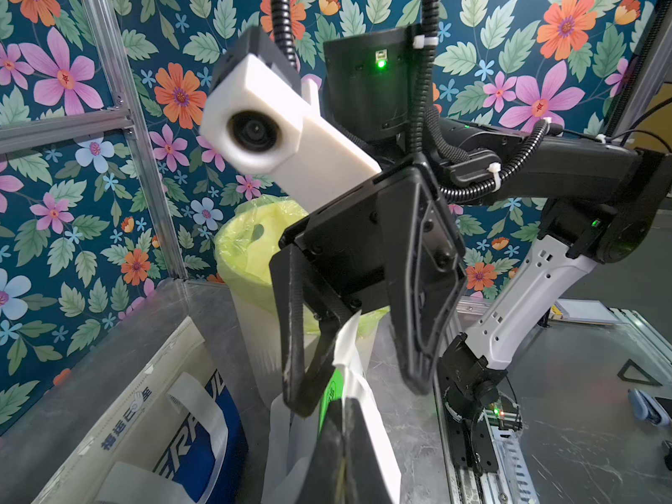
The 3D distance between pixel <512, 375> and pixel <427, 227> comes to 61.9cm.
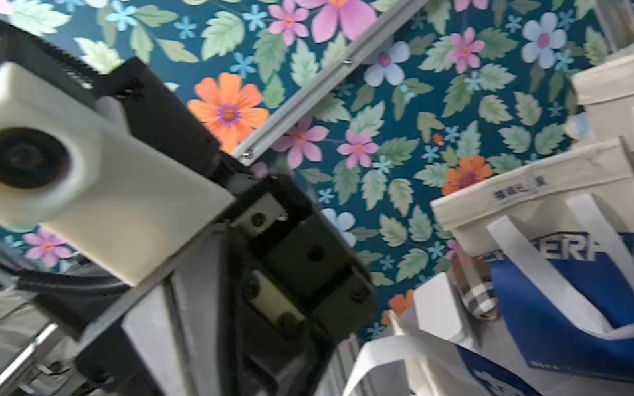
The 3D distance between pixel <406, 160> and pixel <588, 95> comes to 43.1cm.
